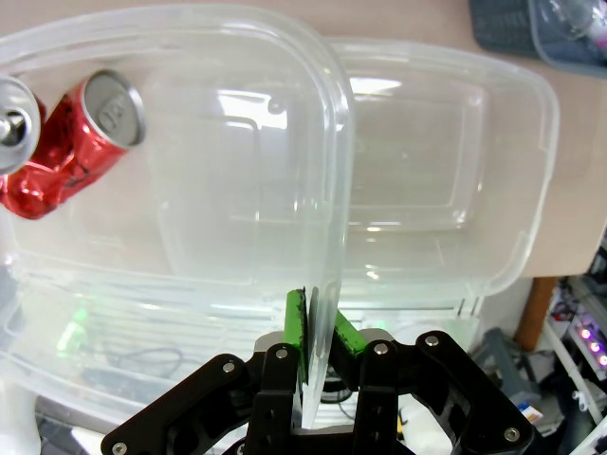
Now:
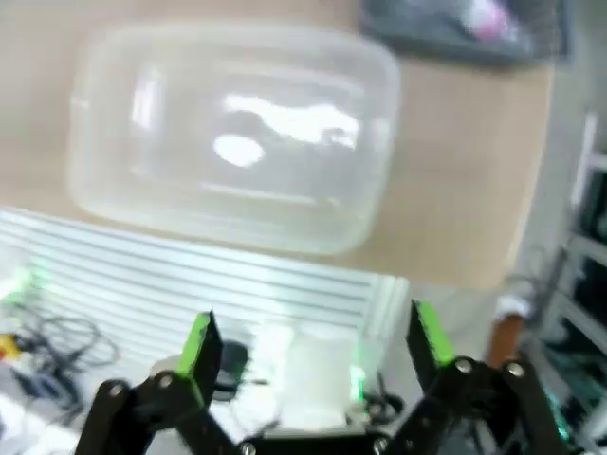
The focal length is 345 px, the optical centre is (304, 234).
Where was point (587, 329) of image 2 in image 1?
out of view
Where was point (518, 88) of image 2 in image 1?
out of view
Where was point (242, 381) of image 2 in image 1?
hidden
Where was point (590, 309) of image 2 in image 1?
out of view
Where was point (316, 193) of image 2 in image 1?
[442, 213]
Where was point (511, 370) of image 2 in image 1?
on the gripper
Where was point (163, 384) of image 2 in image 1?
on the gripper
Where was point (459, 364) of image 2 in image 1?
on the gripper
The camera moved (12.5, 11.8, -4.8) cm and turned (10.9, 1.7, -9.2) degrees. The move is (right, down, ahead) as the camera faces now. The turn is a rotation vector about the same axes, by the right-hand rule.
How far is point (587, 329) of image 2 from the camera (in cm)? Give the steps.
In image 1: out of view, so can't triangulate
Depth ~ 95.8 cm
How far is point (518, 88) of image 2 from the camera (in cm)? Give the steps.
In image 1: out of view, so can't triangulate
Depth ~ 35.4 cm
